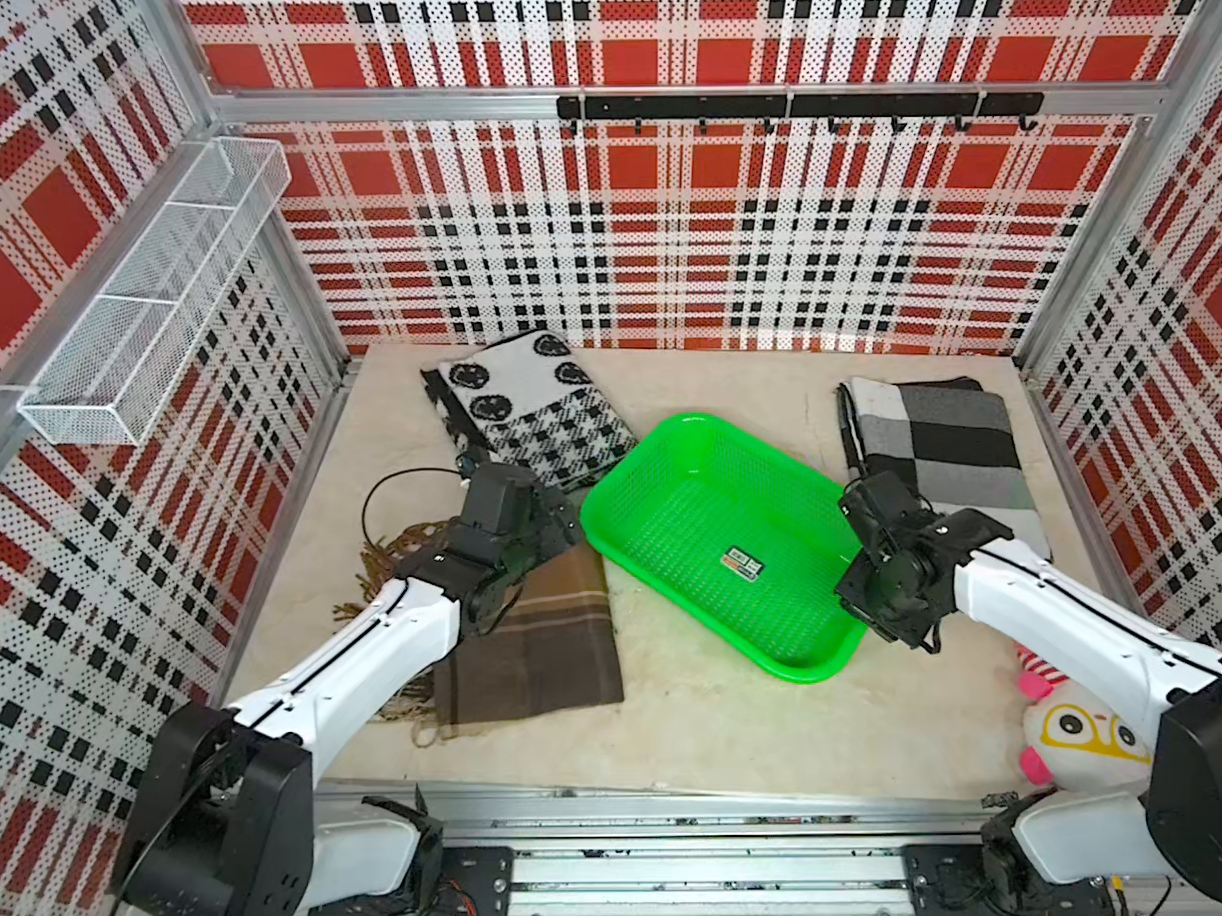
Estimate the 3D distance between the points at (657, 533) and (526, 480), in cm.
37.5
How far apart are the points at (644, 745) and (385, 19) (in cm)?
89.4
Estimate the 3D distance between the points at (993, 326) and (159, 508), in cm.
123.8
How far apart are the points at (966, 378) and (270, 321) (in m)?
1.089
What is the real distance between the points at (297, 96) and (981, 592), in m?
0.952
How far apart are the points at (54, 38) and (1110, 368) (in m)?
1.329
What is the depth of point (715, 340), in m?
1.276
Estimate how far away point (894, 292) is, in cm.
120.6
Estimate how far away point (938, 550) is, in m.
0.604
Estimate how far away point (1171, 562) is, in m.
0.947
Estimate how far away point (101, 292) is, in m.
0.706
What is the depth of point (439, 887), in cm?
73.8
